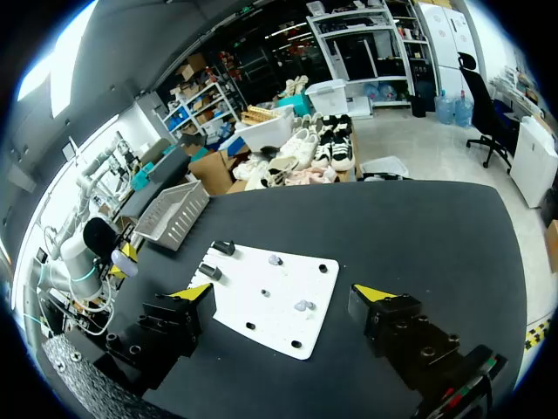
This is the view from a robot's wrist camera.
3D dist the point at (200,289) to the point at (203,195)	0.547 metres
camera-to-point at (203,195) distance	0.577 metres
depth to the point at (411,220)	0.266 metres
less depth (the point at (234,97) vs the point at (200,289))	the point at (200,289)
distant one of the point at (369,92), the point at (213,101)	the point at (213,101)
